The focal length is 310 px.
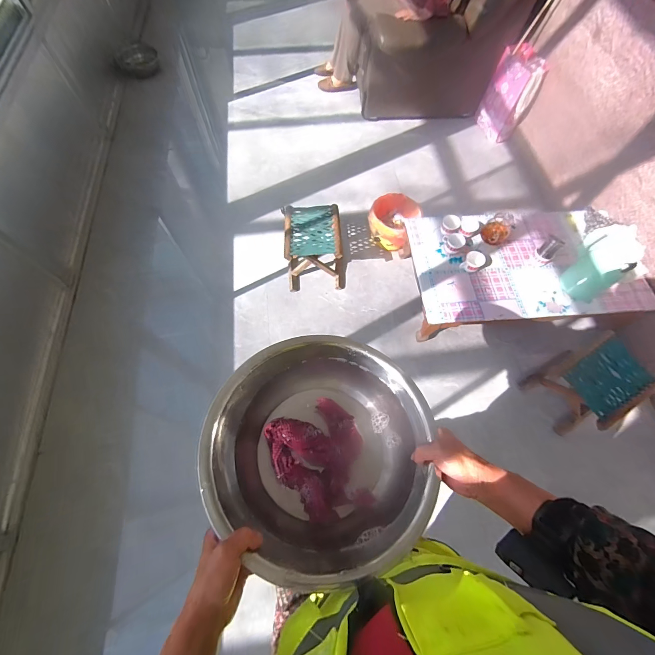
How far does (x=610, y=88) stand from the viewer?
1457 millimetres

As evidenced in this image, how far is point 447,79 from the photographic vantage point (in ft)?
6.452

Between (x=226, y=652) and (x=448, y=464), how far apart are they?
1.152 meters

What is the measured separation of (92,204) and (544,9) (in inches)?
104.33

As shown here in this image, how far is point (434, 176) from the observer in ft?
6.576

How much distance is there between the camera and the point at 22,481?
3.732ft

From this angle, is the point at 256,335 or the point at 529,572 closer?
the point at 529,572

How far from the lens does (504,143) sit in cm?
211.8

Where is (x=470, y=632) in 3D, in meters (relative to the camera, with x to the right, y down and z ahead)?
(0.097, 0.208, 0.214)

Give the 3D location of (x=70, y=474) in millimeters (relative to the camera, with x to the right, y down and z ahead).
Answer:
(-959, 547, 1172)

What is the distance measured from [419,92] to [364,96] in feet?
1.162

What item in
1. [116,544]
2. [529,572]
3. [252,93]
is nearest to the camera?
[529,572]

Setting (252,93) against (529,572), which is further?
(252,93)

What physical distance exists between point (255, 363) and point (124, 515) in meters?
1.731

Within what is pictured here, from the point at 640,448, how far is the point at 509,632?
1690mm

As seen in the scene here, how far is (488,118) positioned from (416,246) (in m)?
1.416

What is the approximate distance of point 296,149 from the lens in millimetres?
2042

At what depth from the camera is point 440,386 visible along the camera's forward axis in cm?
144.1

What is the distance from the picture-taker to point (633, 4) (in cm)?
133.6

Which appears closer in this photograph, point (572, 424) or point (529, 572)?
point (529, 572)

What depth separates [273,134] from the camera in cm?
214.2

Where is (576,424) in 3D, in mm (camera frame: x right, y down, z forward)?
(1077, 419, 1359)

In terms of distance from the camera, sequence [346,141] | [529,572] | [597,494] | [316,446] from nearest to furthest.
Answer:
1. [529,572]
2. [316,446]
3. [597,494]
4. [346,141]
